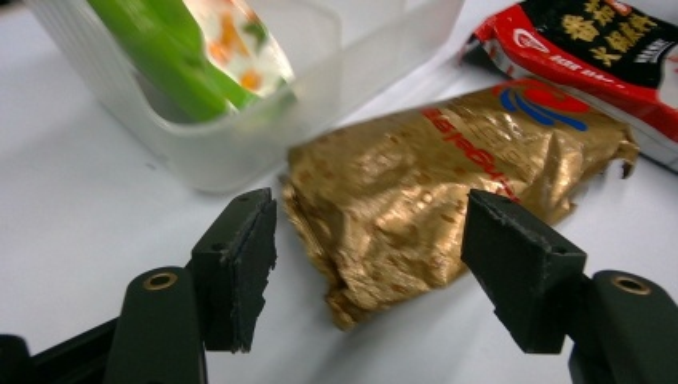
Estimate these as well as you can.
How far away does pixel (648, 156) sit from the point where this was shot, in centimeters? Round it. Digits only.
20
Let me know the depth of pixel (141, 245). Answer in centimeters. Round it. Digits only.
15
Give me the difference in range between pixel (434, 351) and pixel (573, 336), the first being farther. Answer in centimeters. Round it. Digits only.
7
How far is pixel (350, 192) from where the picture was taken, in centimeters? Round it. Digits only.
14
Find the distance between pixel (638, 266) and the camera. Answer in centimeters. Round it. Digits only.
16
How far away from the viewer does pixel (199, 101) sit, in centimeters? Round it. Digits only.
14
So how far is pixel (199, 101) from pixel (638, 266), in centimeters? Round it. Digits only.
21
